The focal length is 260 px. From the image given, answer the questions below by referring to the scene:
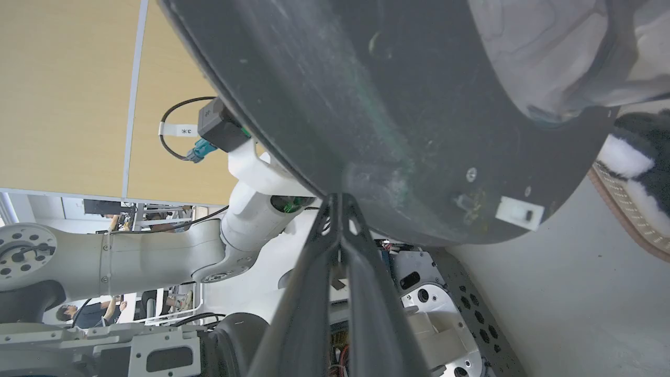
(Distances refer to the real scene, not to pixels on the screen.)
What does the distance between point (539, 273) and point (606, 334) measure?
132mm

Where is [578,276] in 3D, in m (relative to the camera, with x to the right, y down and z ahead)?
(0.447, 0.167, 0.451)

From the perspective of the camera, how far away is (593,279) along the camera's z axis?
0.44 meters

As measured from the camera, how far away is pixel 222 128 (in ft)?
0.68

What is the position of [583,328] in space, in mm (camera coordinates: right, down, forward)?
(443, 253, 431)

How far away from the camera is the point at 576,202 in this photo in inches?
18.47

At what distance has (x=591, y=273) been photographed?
439mm

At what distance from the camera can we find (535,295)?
476mm

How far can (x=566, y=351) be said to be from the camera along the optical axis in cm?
42.4

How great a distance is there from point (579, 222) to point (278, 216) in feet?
1.79

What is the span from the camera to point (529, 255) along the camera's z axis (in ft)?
1.65

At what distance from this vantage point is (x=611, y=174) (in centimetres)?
36.4

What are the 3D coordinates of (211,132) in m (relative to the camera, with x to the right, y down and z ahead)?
(-0.098, -0.043, 0.207)

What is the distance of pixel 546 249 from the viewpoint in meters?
0.49
